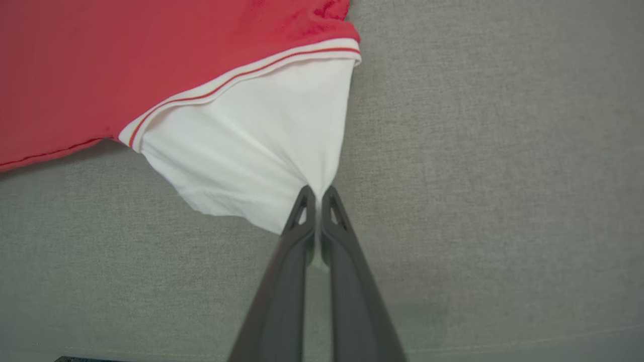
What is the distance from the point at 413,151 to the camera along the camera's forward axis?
168 millimetres

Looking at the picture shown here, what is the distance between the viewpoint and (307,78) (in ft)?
0.494

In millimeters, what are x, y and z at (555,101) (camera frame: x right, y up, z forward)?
(165, 54, 166)

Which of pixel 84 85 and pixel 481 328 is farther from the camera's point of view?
pixel 84 85

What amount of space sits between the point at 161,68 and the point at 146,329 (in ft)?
0.639

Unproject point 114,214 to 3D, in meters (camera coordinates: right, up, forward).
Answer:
(-0.158, -0.028, 0.183)

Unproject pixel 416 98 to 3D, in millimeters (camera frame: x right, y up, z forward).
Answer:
(68, 57, 173)

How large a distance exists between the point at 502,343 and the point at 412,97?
173mm

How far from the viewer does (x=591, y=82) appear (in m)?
0.166

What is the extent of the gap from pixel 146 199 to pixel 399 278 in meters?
0.191

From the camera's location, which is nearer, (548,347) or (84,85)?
(548,347)

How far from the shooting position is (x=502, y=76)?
171 millimetres

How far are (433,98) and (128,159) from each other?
0.763 feet

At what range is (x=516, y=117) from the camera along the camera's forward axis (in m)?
0.166

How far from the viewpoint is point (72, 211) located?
0.615 feet

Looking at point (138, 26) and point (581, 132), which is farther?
point (138, 26)

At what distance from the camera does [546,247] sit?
0.507ft

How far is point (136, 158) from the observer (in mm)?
186

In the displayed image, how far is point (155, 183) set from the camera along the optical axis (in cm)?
18.2

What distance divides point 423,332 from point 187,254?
0.170 m

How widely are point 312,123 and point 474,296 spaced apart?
0.495 ft
